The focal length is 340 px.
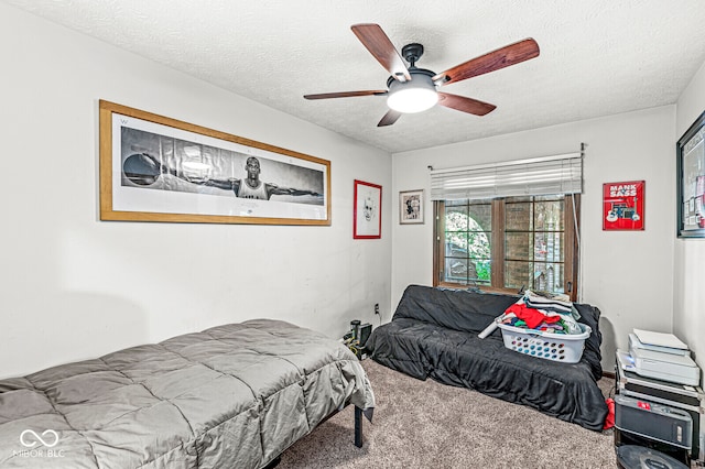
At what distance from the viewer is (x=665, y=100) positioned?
9.06 ft

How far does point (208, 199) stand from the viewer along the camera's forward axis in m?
2.49

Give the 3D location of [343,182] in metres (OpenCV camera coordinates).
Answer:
(-0.10, -0.58, 3.76)

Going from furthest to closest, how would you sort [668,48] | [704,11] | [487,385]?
[487,385] → [668,48] → [704,11]

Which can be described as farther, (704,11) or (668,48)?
(668,48)

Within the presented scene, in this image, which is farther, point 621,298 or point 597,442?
point 621,298

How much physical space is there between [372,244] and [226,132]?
223cm

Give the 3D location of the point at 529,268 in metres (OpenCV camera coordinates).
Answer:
(1.88, 0.36, 3.60)

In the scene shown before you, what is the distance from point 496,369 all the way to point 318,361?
1620 mm

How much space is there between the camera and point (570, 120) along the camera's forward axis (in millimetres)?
3264

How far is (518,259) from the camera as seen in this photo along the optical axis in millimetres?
3668

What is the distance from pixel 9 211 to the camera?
1.66 meters

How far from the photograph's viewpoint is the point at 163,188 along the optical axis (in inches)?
88.2

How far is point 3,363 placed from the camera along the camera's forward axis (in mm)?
1646

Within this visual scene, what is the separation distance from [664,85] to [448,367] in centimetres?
271

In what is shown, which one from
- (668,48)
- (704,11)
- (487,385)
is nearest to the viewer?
(704,11)

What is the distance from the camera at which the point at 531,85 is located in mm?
2479

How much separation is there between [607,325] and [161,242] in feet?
12.6

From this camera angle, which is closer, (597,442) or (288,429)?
(288,429)

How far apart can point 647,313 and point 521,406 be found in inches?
58.6

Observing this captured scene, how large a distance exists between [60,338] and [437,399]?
254cm

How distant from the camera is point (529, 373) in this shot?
2.59 m

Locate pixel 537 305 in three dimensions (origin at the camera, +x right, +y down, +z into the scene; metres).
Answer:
(1.62, 0.62, 2.97)
